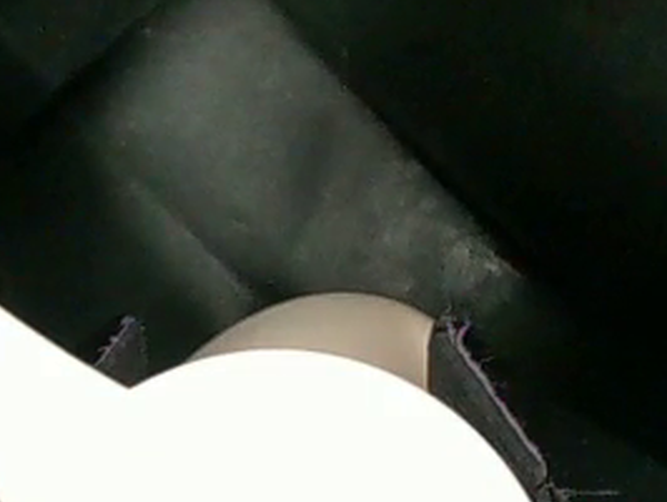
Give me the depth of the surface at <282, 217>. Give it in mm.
361 mm

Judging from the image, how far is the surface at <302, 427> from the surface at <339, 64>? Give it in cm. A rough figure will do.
28 cm

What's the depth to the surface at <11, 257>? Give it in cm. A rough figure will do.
35 cm

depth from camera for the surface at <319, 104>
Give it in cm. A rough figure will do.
36 cm

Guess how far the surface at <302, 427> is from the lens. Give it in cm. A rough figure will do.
8 cm

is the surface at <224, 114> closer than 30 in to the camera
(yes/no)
yes

